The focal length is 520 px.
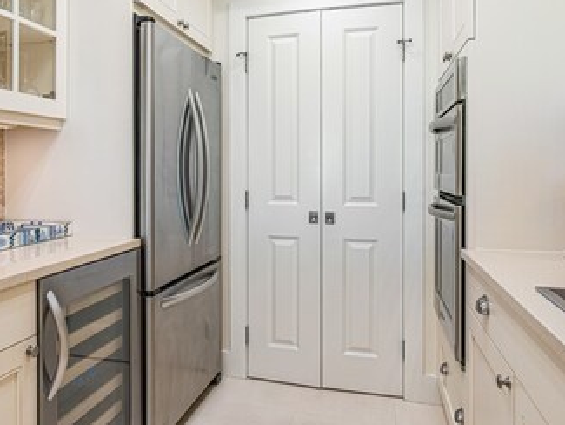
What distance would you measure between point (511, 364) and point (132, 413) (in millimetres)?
1319

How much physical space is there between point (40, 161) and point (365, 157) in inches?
63.7

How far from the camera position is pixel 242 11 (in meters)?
2.83

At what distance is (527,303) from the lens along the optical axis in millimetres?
1241

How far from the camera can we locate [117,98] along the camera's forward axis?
1963 millimetres

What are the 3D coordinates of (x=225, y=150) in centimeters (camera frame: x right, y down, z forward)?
(-34, -35, 290)

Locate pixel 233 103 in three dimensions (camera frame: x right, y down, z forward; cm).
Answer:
(-28, -62, 287)

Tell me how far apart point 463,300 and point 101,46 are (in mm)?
1671

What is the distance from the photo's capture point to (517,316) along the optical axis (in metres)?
1.30

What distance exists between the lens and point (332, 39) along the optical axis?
276 cm

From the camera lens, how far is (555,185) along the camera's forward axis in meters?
1.92

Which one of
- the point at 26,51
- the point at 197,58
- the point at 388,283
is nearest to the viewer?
the point at 26,51

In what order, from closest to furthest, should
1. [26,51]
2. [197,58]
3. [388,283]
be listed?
[26,51] → [197,58] → [388,283]

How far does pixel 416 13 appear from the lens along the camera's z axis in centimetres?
269

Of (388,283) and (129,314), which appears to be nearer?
(129,314)

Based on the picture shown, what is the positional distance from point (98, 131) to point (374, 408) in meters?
1.90

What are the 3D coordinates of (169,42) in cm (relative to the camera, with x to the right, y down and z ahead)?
(-48, -71, 209)

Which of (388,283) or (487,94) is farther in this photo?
(388,283)

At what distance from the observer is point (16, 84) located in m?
1.72

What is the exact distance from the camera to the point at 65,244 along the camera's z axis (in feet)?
5.83

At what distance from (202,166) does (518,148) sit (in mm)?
1315

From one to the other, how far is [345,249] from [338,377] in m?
0.68
